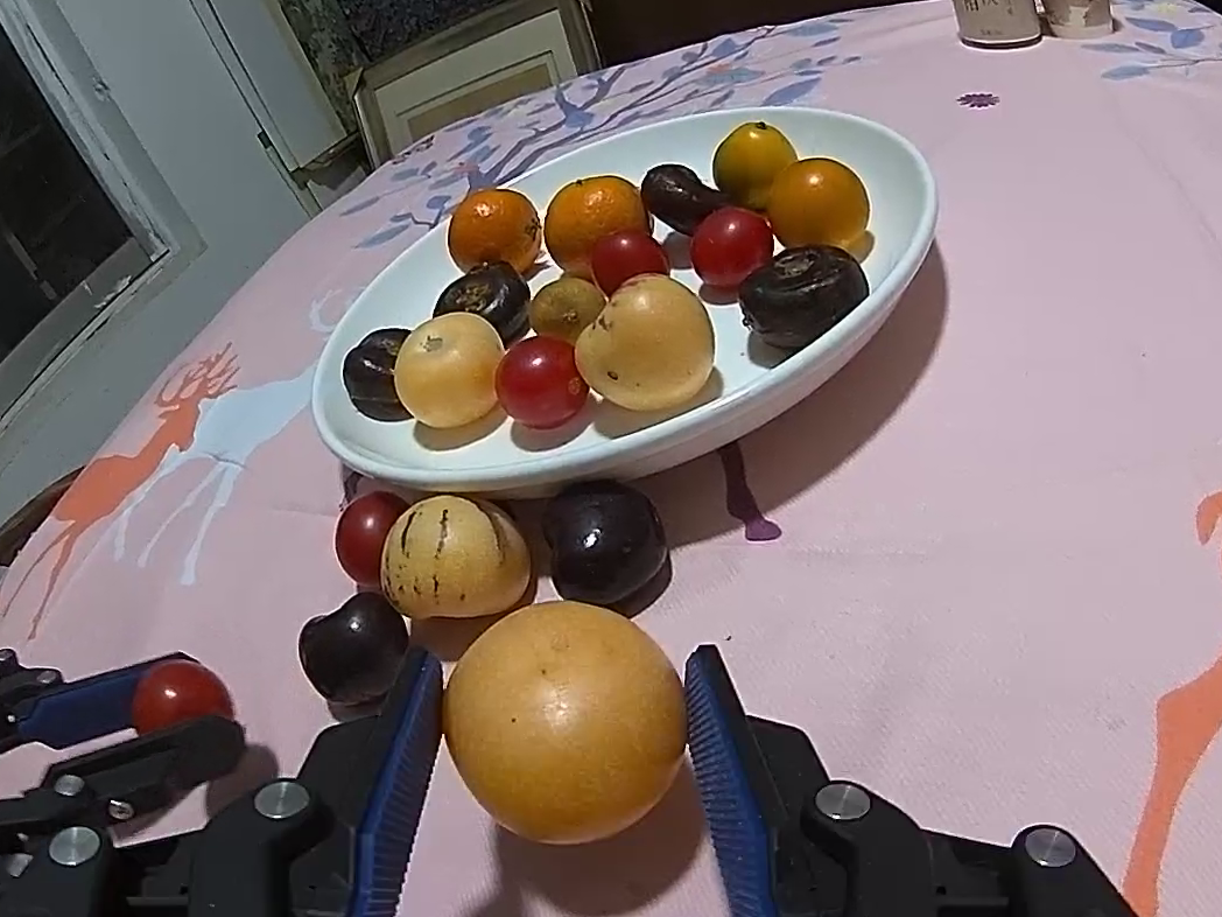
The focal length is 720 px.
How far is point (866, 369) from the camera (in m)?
0.210
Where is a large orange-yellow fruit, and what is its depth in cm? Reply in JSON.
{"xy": [568, 728], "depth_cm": 10.8}
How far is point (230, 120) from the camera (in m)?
1.345
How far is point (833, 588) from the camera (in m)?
0.163
